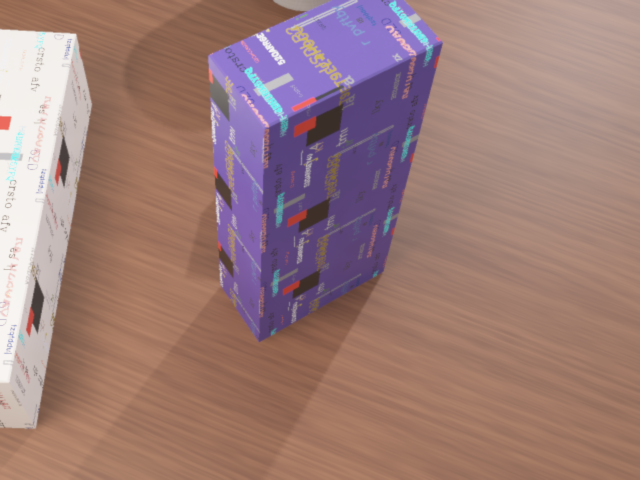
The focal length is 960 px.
From the camera, how far is the box near column 315, row 152?
(A) 39.4 centimetres
(B) 64.8 centimetres

A

Checking: how far is the spot at pixel column 259, row 325 from my camera right now?
(A) 142.0 centimetres
(B) 237.9 centimetres
(C) 50.6 centimetres
(D) 84.7 centimetres

C

Is the spot at pixel column 162, row 407 farther from the camera than the spot at pixel column 192, row 14?
(A) Yes
(B) No

B

Which sits in front relative to the camera, the spot at pixel column 264, row 234 or the spot at pixel column 68, row 256?
(A) the spot at pixel column 264, row 234
(B) the spot at pixel column 68, row 256

A

Tell me the distance between the camera and the spot at pixel column 97, row 345.
(A) 146.4 centimetres
(B) 245.9 centimetres
(C) 51.9 centimetres
(D) 87.1 centimetres

C

What's the distance from my viewpoint to the spot at pixel column 53, row 196?
(A) 50.7 centimetres
(B) 80.0 centimetres
(C) 126.0 centimetres
(D) 32.2 centimetres

A

What is the Euclidean distance between the spot at pixel column 192, row 14 and the box near column 315, row 152?
(A) 129.3 centimetres
(B) 13.4 centimetres
(C) 28.5 centimetres
(D) 60.7 centimetres

C

How far are the spot at pixel column 97, row 345 and the spot at pixel column 162, row 407 from each other?
(A) 1.5 centimetres
(B) 2.7 centimetres
(C) 5.1 centimetres
(D) 9.5 centimetres

C

